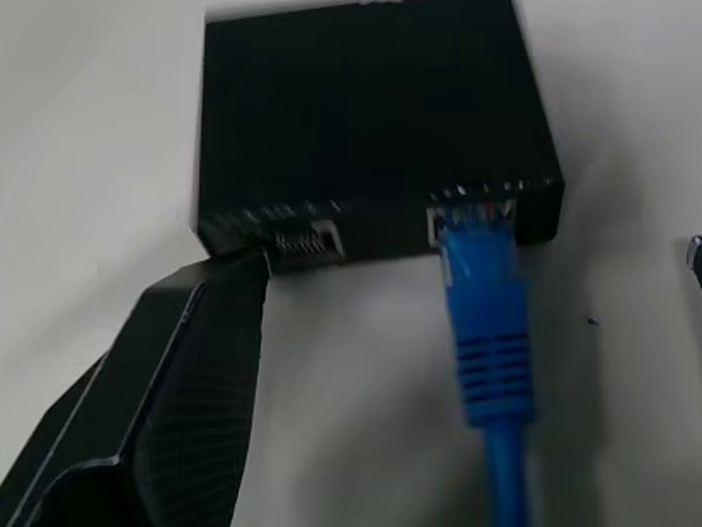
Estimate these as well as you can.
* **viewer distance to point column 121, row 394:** 2.6 in.
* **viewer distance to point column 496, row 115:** 4.0 in.
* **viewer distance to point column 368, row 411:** 4.1 in.
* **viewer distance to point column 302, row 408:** 4.1 in.
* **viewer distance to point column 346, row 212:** 3.9 in.
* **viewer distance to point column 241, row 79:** 4.4 in.
